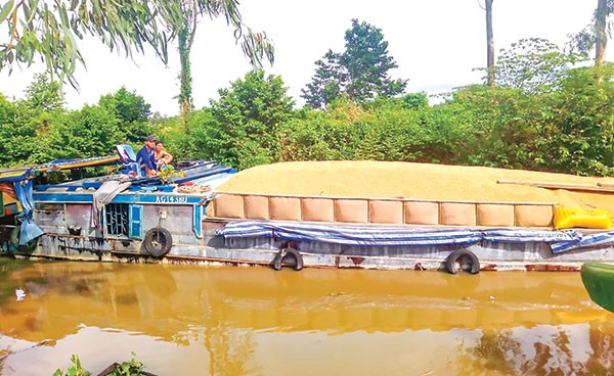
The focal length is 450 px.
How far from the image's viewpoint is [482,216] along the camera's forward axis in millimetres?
8570

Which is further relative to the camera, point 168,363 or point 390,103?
point 390,103

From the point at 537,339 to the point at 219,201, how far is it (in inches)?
242

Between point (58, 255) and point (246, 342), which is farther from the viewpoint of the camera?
point (58, 255)

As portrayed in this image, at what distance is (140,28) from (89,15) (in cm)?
49

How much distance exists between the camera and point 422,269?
343 inches

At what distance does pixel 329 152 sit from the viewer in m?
14.9

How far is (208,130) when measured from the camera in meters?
16.5

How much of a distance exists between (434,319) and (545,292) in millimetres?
2278

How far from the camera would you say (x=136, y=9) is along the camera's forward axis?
4.31 metres

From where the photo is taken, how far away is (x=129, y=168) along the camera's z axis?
1077 centimetres

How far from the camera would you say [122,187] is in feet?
31.6

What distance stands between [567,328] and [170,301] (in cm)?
620

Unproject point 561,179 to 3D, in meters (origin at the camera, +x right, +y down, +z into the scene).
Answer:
(5.50, -0.19, 9.82)

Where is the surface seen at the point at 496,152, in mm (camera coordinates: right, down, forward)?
(5341, -993, 12781)

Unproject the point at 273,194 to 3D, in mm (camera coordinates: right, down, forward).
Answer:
(-669, 134, 9133)

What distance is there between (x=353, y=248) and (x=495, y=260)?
8.74ft

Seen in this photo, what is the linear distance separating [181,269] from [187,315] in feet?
7.44

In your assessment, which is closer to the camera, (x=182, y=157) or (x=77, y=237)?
(x=77, y=237)

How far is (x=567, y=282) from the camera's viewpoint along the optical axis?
26.3 feet

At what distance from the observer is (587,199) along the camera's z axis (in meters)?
8.96

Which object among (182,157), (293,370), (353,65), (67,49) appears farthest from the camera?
(353,65)

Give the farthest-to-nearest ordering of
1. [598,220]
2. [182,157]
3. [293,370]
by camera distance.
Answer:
1. [182,157]
2. [598,220]
3. [293,370]
